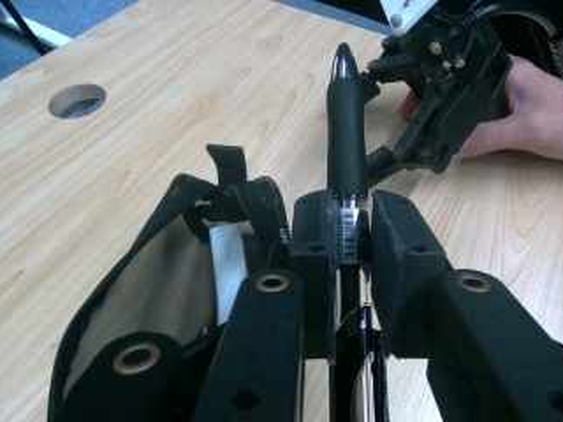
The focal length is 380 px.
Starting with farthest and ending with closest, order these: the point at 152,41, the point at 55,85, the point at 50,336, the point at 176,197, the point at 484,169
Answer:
the point at 152,41
the point at 55,85
the point at 484,169
the point at 50,336
the point at 176,197

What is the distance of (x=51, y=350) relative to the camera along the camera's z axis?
233 millimetres

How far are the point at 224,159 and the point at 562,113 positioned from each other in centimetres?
22.6

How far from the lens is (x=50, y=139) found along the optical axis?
337 mm

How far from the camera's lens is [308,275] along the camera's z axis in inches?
3.09

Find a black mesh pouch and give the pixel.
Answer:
[160,264]

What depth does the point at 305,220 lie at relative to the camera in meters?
0.09

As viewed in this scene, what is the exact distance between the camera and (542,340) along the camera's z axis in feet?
0.18

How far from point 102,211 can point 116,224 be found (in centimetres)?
1.7

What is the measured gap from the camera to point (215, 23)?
434 millimetres

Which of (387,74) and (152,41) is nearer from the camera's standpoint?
(387,74)

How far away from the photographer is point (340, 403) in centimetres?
8.4

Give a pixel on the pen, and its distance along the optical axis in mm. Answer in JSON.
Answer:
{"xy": [347, 132], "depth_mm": 117}

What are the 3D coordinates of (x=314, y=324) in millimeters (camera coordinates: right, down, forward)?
(7, 24, 81)

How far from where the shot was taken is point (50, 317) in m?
0.24

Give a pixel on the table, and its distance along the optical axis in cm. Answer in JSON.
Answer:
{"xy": [118, 113], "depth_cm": 35.2}

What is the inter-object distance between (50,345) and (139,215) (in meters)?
0.10

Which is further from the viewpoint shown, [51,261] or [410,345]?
[51,261]

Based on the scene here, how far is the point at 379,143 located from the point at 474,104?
0.10 metres

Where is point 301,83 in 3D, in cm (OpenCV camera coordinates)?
(2.0, -12.3, 36.8)
